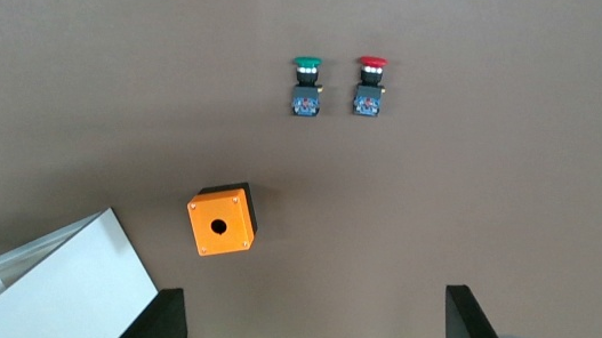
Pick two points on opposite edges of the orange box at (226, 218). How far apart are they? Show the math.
Real span ~ 8.5 cm
Opposite edges: (192, 226), (253, 213)
Span in the image = sqrt((253 - 192)**2 + (226 - 213)**2) = 62 px
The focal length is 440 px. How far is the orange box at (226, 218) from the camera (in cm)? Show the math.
Distance from the camera = focal length * real span / span in the image = 440 * 8.5 / 62 = 60.3 cm
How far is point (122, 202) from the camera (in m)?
0.66
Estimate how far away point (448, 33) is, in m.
0.61
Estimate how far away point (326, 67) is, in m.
0.62
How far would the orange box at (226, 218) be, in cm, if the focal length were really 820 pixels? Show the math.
Distance from the camera = focal length * real span / span in the image = 820 * 8.5 / 62 = 112.4 cm
